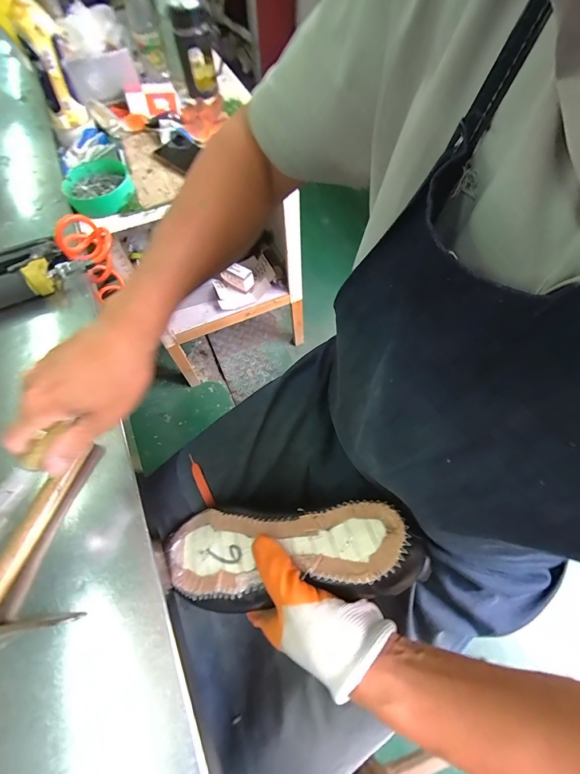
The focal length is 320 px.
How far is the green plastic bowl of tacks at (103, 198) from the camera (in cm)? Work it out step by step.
Edge pixels: (66, 198), (131, 178)
Real span ≈ 12.3 cm
Span in the image = √((131 − 66)² + (198 − 178)²) = 68 px
Depth = focal length × real span ÷ span in the image = 320 × 12.3 ÷ 68 = 57.9 cm
